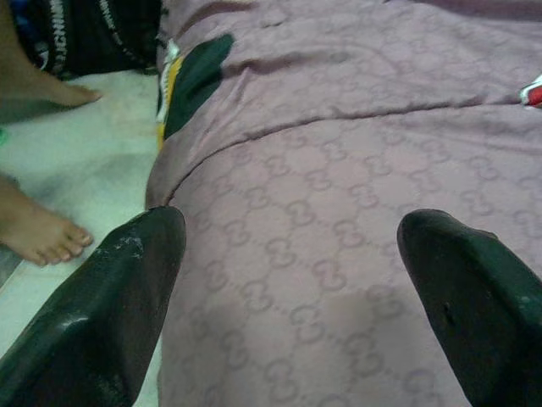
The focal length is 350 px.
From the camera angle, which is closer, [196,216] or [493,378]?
[493,378]

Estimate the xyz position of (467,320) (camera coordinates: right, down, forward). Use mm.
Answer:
(39, 23, 69)

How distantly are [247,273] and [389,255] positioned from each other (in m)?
0.07

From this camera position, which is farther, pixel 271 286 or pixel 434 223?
pixel 271 286

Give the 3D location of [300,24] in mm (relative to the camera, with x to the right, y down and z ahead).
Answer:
(21, -147, 280)

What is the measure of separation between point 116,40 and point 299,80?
2.834ft

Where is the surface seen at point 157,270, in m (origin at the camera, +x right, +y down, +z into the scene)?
(-0.027, 0.015, 0.079)

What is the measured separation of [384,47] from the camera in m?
0.27

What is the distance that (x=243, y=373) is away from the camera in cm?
14.2

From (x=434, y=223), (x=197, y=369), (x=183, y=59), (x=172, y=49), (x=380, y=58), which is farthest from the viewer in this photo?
(x=172, y=49)

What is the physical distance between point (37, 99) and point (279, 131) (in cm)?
96.3

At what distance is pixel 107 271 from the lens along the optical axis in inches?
2.50

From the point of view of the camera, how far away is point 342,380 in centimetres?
13.4

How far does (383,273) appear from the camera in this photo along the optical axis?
0.16m

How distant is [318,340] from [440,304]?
0.07 meters

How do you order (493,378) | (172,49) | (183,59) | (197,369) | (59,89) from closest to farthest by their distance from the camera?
(493,378)
(197,369)
(183,59)
(172,49)
(59,89)

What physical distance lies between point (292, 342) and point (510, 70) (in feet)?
0.80

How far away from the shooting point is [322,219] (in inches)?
6.90

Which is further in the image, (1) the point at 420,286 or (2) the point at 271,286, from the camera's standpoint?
(2) the point at 271,286

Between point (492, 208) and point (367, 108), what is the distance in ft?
0.31

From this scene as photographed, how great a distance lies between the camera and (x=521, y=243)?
16.2cm

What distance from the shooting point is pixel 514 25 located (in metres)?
0.29

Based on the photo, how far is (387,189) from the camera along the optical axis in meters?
0.18
